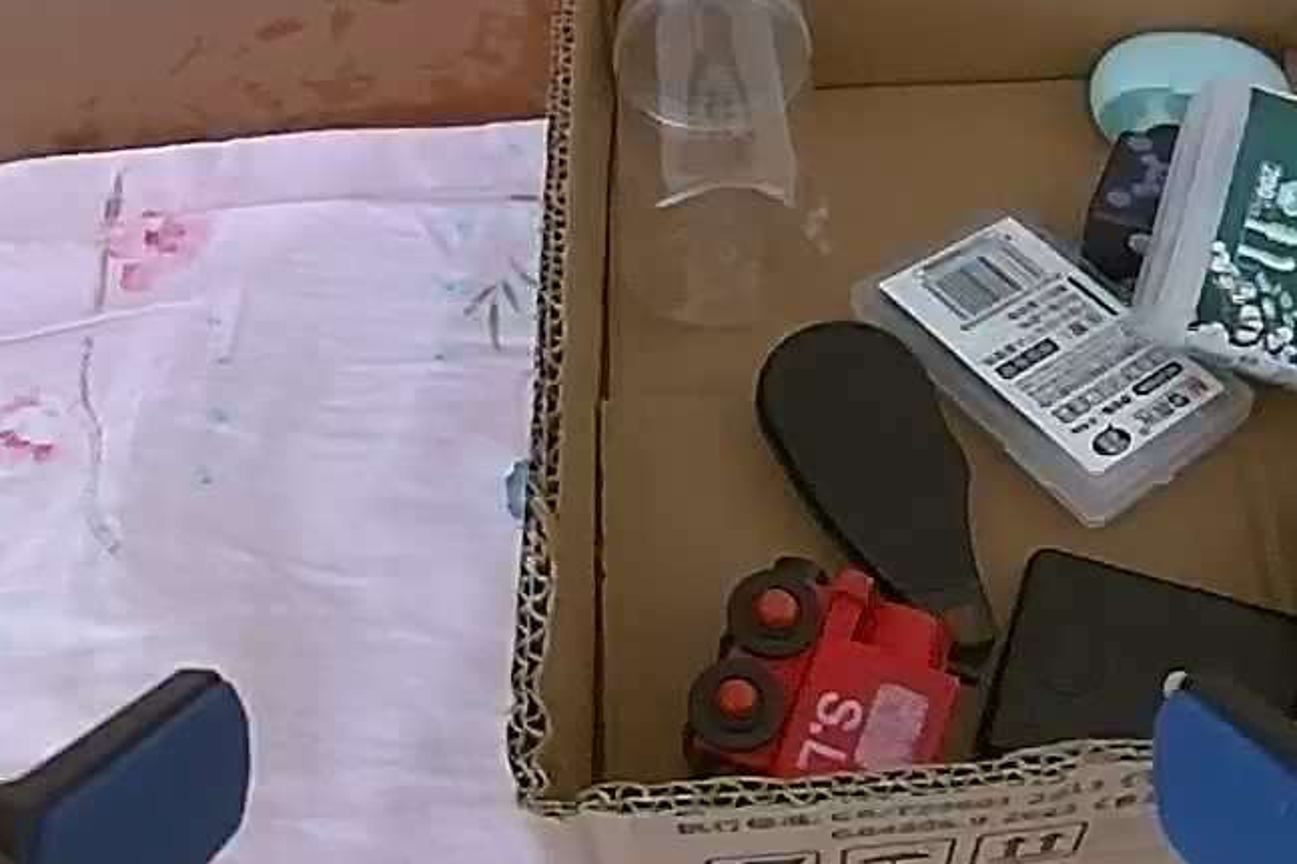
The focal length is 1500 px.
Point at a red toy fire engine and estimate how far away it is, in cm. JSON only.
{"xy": [832, 696], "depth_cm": 28.0}
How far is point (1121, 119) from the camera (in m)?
0.406
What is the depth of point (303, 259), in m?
0.415
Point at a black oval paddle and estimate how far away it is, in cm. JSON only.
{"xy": [883, 446], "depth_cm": 33.0}
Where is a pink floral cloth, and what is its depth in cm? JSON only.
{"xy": [21, 436], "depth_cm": 38.0}
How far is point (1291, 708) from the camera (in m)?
0.291
